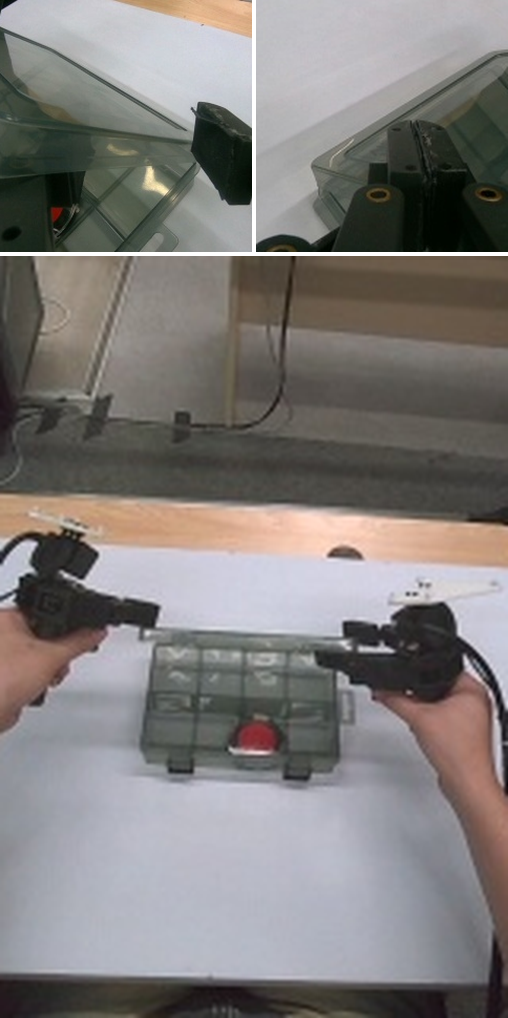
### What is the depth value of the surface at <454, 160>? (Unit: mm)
around 84 mm

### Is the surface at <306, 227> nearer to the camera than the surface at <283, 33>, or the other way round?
the surface at <306, 227>

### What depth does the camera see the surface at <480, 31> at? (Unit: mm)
around 361 mm

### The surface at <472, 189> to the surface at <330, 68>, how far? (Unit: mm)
around 194 mm

